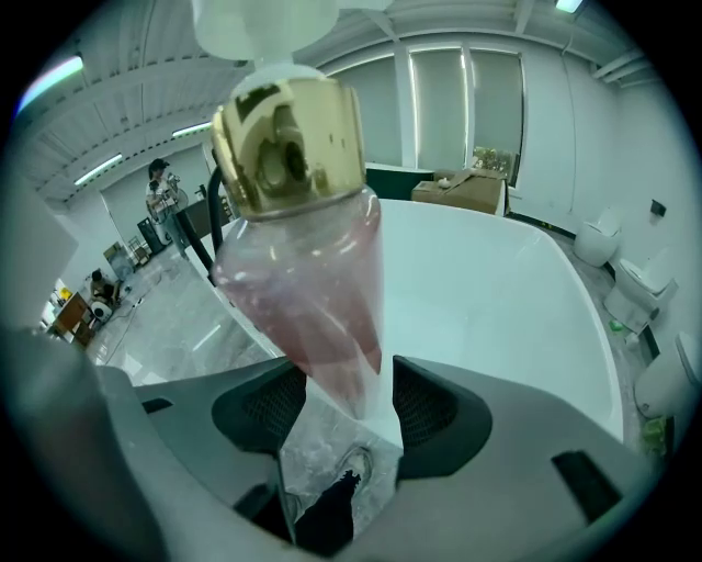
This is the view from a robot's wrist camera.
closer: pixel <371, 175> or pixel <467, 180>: Pixel <467, 180>.
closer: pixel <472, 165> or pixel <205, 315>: Pixel <205, 315>.
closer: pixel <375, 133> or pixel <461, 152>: Pixel <461, 152>.
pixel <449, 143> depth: 1.9m.
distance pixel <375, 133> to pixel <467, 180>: 2.2m.
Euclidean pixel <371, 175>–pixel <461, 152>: 1.5m.
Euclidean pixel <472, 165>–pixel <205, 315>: 3.7m.
